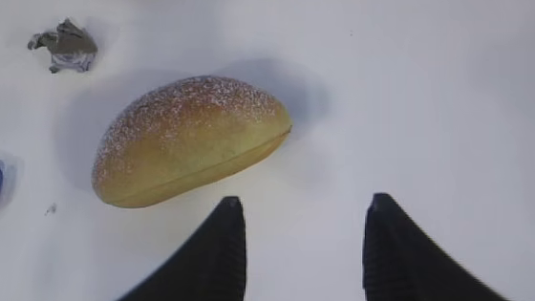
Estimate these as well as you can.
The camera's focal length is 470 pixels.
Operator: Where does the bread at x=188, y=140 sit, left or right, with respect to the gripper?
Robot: The bread at x=188, y=140? left.
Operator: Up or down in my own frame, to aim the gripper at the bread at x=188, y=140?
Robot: Shift down.
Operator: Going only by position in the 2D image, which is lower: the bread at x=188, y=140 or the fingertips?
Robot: In the 2D image, the fingertips appear lower than the bread at x=188, y=140.
